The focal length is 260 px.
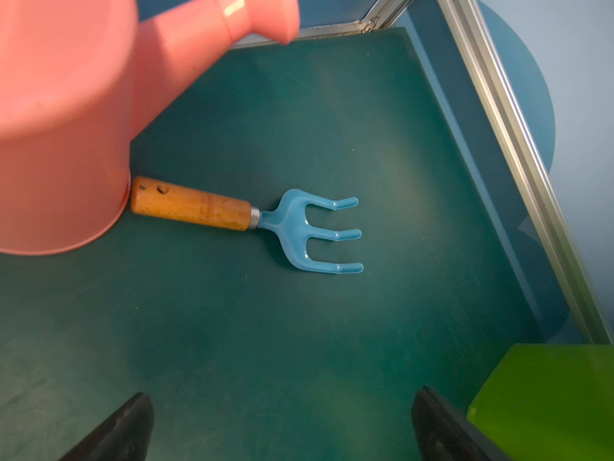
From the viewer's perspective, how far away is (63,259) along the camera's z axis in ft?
0.447

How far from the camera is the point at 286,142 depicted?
0.838 feet

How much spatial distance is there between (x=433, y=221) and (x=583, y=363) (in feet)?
0.865

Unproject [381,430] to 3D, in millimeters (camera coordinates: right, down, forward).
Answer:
(70, 180, 245)

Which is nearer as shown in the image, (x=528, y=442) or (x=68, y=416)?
(x=68, y=416)

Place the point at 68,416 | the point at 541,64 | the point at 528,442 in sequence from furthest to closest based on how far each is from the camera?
1. the point at 541,64
2. the point at 528,442
3. the point at 68,416

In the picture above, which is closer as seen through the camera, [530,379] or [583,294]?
[530,379]

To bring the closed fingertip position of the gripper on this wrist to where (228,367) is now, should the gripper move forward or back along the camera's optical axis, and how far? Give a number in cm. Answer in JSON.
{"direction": "forward", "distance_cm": 8.6}

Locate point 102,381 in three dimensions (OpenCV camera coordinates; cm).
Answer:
(-12.0, 8.2, 13.3)

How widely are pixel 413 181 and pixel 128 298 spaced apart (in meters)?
0.352

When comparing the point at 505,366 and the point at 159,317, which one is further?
the point at 505,366

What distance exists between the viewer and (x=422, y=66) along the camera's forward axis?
45.8 cm

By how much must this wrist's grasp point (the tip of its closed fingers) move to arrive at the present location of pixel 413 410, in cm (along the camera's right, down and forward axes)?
(4.8, 0.3, 0.4)

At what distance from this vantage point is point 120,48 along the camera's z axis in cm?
7.3

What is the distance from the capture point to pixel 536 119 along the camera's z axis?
41.9 centimetres

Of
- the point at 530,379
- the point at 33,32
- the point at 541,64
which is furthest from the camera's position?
the point at 541,64

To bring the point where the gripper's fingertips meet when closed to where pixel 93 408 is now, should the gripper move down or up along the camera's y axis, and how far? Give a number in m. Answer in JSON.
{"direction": "down", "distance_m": 0.036}

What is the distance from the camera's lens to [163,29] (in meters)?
0.112

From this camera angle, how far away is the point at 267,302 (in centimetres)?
20.6

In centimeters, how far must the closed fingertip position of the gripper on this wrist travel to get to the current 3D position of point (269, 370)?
11.5

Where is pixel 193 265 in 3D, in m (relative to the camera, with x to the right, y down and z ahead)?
(-0.082, 0.024, 0.178)

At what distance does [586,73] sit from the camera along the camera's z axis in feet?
1.236

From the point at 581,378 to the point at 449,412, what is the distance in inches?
16.77

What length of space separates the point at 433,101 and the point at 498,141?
111mm

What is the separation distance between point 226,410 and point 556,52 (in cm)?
54.1

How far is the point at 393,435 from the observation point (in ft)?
0.828

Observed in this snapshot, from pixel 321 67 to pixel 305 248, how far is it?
20.5 cm
